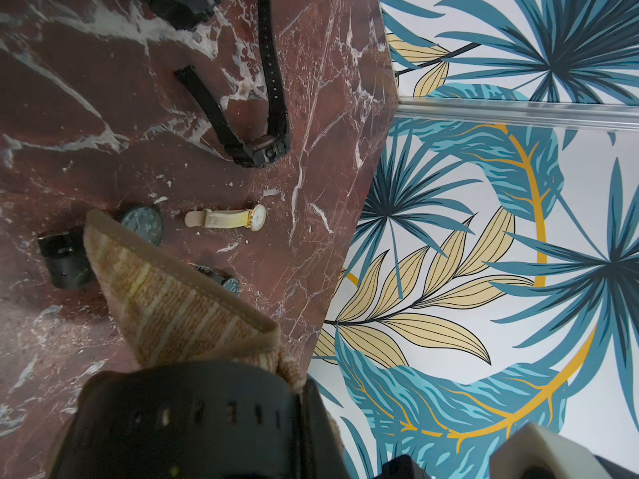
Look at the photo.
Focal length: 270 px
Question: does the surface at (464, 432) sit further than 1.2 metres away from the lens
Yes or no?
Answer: no

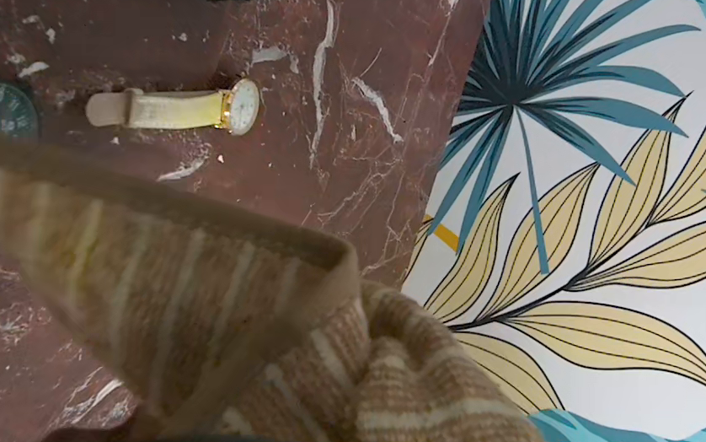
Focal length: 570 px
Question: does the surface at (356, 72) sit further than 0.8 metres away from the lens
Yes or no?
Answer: no

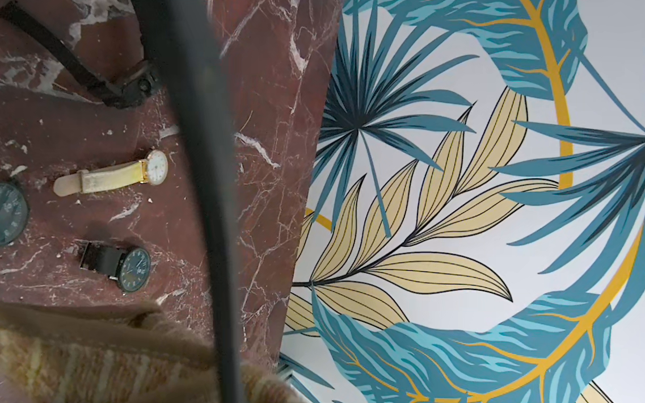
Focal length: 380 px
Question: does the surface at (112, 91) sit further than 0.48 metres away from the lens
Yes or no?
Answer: no

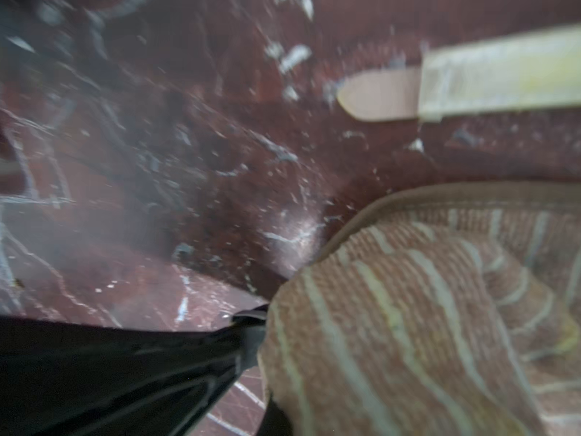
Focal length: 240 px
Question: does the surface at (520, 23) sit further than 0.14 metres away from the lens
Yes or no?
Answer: no

